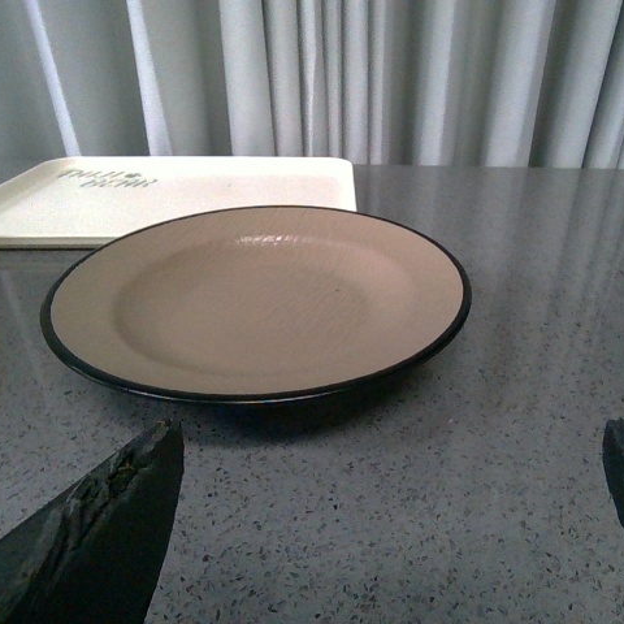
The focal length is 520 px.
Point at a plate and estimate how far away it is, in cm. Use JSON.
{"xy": [268, 304], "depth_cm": 31.7}
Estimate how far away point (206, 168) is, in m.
0.649
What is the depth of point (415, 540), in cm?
19.9
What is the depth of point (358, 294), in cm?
31.9
